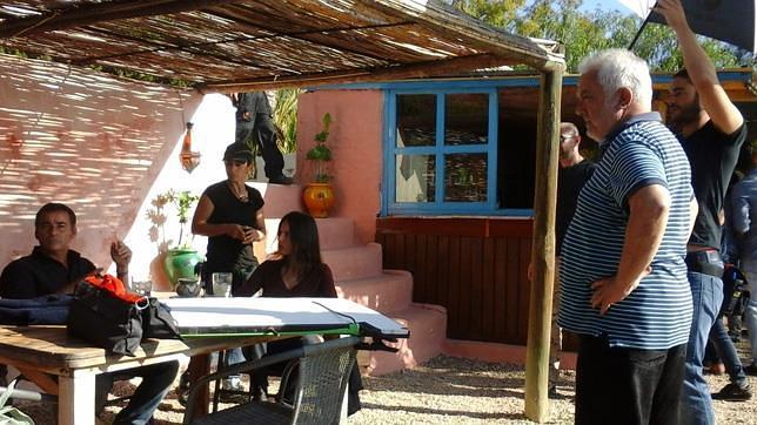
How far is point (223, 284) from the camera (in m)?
4.04
